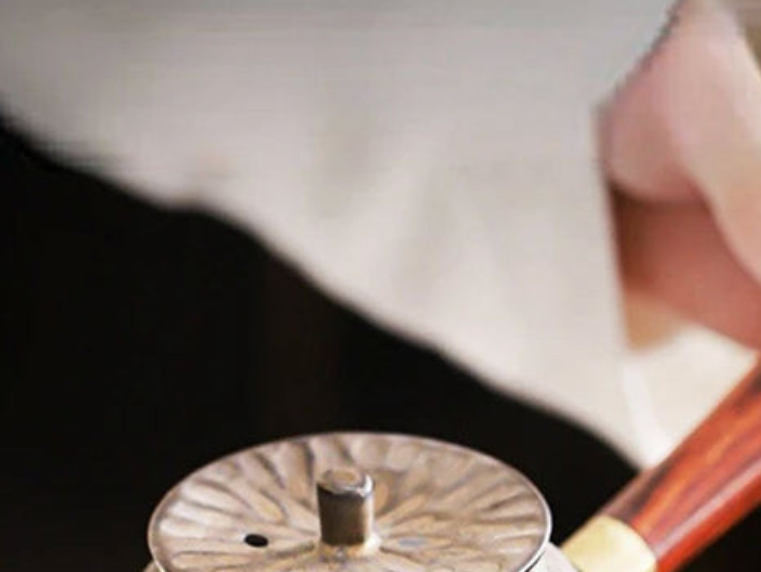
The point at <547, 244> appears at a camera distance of 572mm.
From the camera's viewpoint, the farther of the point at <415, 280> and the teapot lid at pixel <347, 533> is the point at <415, 280>.
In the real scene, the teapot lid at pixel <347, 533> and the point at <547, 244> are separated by 173mm, point to point.
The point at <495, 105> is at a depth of 569mm.
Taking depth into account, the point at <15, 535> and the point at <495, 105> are 147mm apart.
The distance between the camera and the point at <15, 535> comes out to 596mm.
